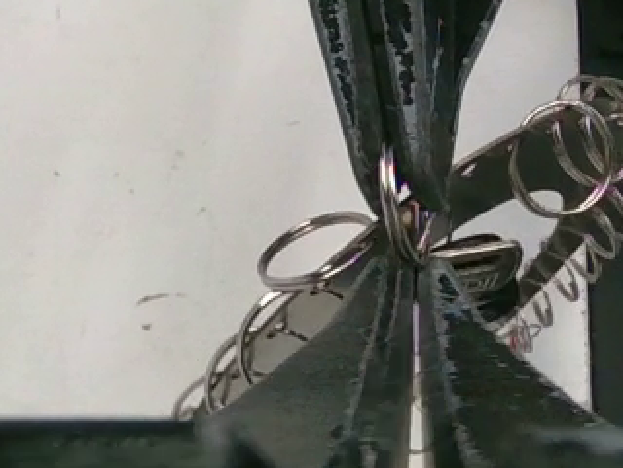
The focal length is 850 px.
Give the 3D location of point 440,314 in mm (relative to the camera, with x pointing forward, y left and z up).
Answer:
(116, -18, -11)

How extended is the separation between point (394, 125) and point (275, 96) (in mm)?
370

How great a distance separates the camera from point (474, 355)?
0.097 m

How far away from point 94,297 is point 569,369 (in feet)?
0.805

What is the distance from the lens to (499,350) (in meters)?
0.099

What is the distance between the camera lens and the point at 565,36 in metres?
0.468

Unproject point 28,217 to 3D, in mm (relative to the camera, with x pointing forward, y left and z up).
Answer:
(492, 154, 10)

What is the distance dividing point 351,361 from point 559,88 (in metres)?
0.395

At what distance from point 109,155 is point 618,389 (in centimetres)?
30.4

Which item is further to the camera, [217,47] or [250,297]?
[217,47]

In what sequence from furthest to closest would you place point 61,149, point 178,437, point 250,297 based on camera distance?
point 61,149
point 250,297
point 178,437

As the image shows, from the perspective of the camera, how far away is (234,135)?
0.485 m

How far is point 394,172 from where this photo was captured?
130 mm

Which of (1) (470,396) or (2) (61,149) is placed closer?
(1) (470,396)

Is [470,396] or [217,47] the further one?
[217,47]

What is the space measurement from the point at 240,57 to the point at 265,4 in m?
0.041

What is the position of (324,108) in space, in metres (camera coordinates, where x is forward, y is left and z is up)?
(0.480, -0.008, 0.072)

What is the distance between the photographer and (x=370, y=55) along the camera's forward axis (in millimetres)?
123

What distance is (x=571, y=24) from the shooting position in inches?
18.54

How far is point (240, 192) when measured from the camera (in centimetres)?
47.0

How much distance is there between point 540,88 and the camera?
1.505 feet

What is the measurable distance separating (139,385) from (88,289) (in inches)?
2.46

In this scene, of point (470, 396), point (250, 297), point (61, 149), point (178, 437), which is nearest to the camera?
point (178, 437)
